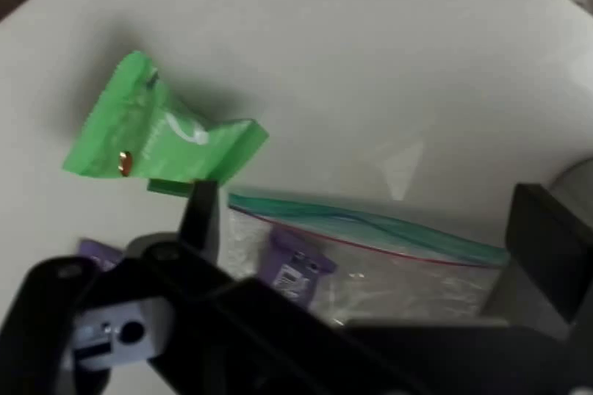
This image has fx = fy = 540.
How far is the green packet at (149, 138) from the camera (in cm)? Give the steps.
True size ≈ 8.7 cm
Edge pixels: (94, 105), (224, 184)
Size in the image = √((224 − 94)² + (184 − 105)²) = 152 px
Distance from the camera = focal length × true size ÷ size in the image = 540 × 8.7 ÷ 152 = 30.9 cm
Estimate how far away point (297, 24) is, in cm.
30.4
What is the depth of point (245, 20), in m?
0.305
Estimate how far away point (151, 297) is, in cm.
11.0
